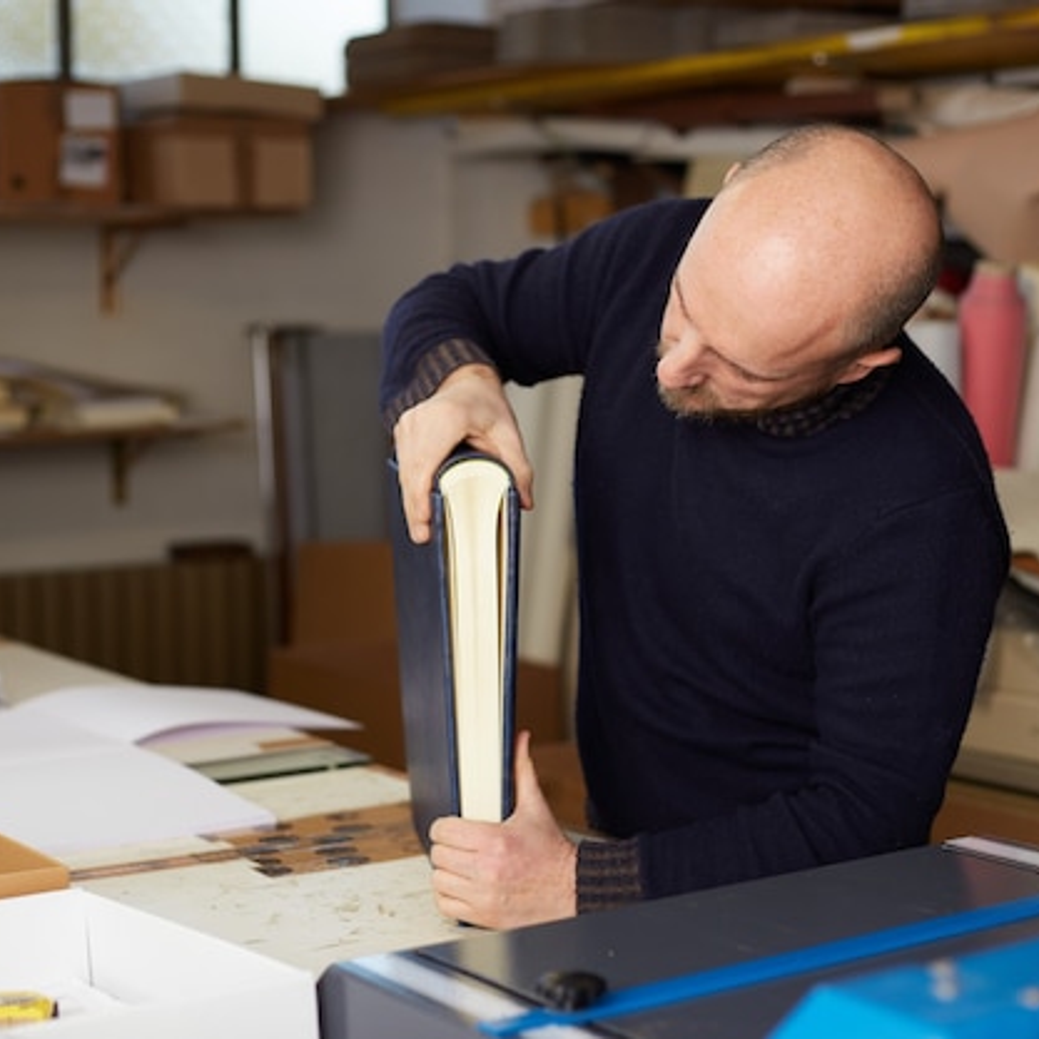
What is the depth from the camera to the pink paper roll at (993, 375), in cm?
387.1
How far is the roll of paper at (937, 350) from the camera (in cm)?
381.4
